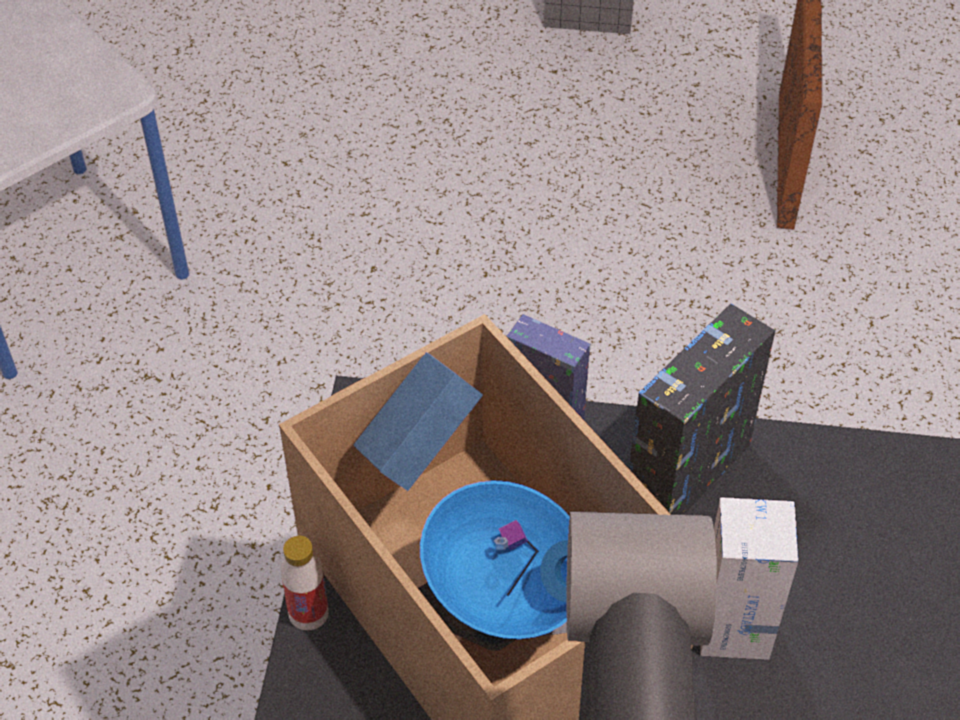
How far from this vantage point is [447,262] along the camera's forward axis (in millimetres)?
3098

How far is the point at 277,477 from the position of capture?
2.779 meters

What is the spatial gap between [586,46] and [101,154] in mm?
1079

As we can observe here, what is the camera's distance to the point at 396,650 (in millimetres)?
1652

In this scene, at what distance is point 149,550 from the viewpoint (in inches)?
105.71

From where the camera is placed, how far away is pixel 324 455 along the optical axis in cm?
170.3

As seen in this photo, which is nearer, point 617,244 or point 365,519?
point 365,519

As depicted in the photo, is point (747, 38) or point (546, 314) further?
point (747, 38)

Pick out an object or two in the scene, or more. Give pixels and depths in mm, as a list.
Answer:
- bowl [491,570]: 1649 mm

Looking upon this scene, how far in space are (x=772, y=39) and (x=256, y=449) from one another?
5.029ft

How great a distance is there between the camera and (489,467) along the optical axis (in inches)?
73.23

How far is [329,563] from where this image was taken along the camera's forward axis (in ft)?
5.664

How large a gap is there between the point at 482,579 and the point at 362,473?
21.4 cm

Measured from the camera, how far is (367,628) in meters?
1.717

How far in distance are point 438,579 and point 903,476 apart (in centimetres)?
59.8

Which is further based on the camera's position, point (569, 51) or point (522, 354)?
point (569, 51)

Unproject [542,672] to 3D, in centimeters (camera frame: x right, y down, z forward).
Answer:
(5.8, 29.0, 146.5)

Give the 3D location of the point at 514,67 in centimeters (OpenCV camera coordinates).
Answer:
(7.5, -64.0, 345.8)
